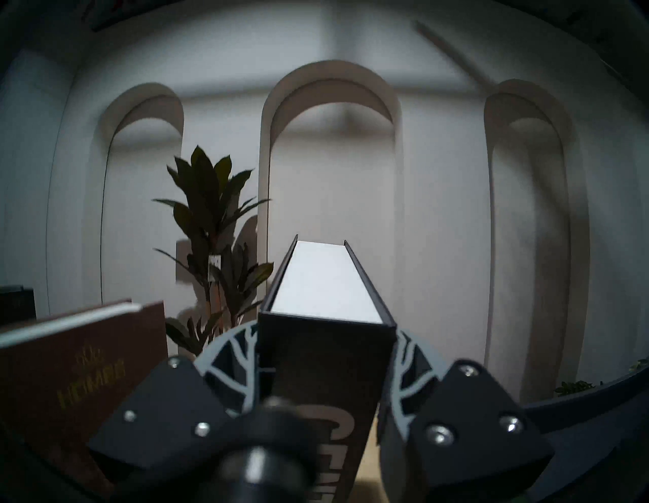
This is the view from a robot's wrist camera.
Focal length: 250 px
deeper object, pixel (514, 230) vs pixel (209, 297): pixel (514, 230)
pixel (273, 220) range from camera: 1.5 m
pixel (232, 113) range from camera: 1.4 m
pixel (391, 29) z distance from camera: 1.3 m
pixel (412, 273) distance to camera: 1.3 m
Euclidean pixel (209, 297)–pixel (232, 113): 1.0 m
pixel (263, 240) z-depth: 1.5 m
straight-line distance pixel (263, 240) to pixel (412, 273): 0.9 m
